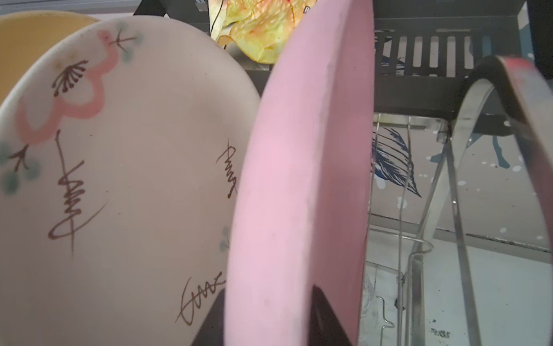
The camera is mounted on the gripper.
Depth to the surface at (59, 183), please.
11.4 centimetres
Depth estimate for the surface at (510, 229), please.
49.1 centimetres
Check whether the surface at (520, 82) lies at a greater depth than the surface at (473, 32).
No
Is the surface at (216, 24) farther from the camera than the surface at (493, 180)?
No
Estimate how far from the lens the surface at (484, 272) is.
46.5 centimetres
